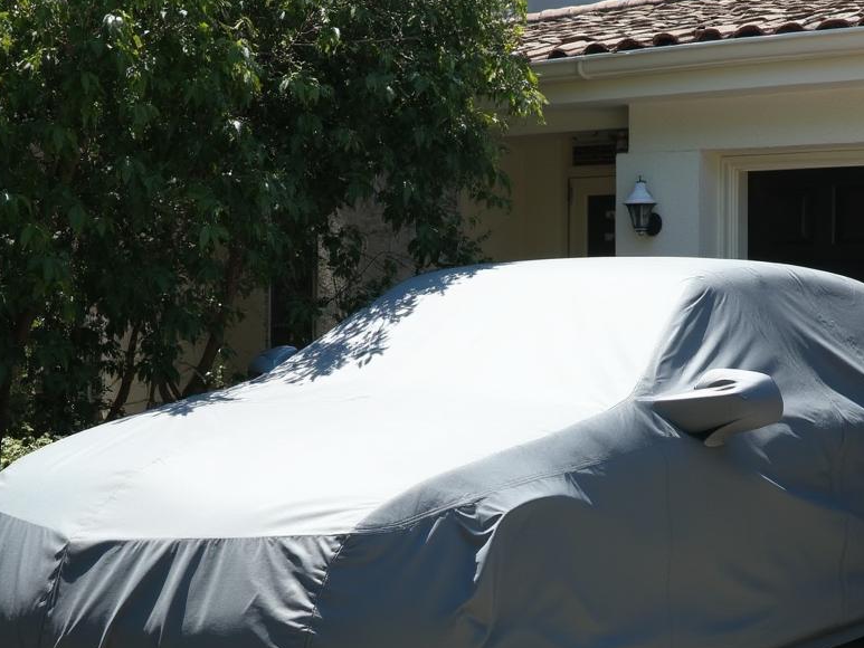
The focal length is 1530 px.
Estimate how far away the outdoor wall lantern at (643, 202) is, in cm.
979.7
